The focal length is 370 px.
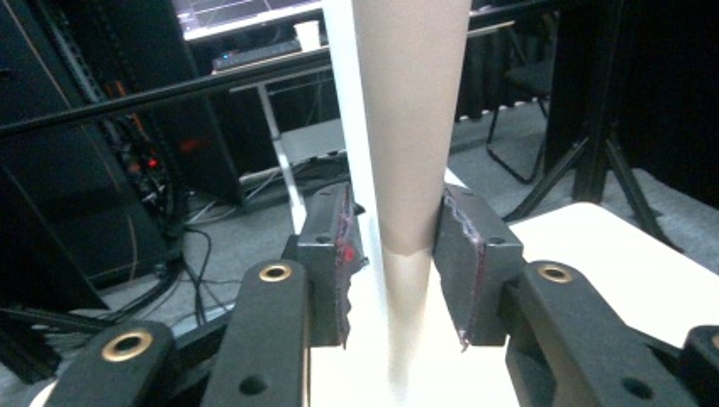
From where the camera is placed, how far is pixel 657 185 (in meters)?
1.544

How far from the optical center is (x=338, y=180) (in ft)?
6.369

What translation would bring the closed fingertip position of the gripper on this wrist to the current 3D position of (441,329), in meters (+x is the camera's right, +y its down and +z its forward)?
(0.085, 0.138, 0.311)

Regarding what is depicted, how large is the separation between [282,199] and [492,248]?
6.086 feet

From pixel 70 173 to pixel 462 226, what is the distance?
1.498m

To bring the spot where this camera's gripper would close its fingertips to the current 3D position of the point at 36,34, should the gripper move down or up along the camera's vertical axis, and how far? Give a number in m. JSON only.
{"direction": "up", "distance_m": 0.484}

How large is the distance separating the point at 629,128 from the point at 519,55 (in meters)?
0.804

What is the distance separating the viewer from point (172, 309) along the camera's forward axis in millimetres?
1341

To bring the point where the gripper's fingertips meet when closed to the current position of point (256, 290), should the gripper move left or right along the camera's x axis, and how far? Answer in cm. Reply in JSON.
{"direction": "left", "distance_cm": 2.8}

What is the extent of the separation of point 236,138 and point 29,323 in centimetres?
114.0

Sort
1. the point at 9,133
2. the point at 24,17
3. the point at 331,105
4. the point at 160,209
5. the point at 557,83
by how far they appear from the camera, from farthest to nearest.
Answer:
the point at 331,105, the point at 160,209, the point at 557,83, the point at 24,17, the point at 9,133

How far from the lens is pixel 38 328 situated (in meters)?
1.163

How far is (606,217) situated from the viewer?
532mm

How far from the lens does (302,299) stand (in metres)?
0.065

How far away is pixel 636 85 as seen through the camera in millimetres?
1200

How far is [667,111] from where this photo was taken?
1130 millimetres

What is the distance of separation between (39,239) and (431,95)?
1325 mm

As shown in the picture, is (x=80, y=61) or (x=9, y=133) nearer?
(x=9, y=133)

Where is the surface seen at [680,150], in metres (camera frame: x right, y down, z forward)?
(0.992, -0.167, 1.128)

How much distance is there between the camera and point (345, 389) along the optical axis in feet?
1.257

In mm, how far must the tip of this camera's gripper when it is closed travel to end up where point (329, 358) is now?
347

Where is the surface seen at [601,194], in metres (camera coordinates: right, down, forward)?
(0.957, -0.039, 1.449)

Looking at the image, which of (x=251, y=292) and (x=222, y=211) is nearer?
(x=251, y=292)

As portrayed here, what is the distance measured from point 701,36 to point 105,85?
2074 mm

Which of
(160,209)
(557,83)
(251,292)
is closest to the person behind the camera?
(251,292)

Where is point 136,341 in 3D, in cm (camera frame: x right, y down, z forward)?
(-3.6, 2.2, 5.9)

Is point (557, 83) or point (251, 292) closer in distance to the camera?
point (251, 292)
